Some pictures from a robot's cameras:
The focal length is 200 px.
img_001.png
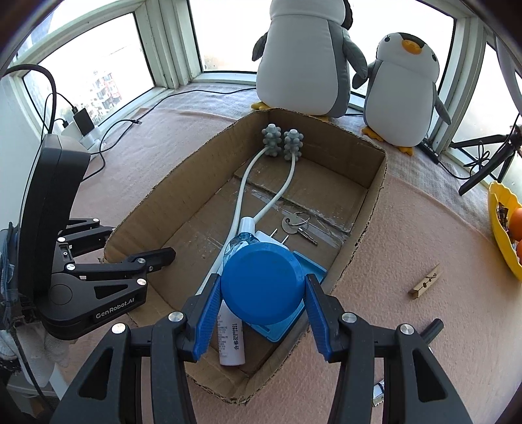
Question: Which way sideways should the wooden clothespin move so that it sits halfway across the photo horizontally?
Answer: left

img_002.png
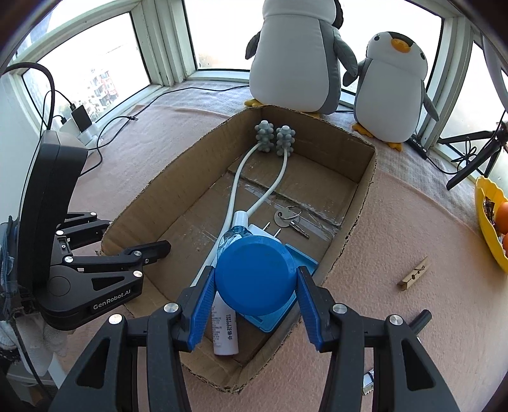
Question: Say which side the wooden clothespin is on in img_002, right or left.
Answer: right

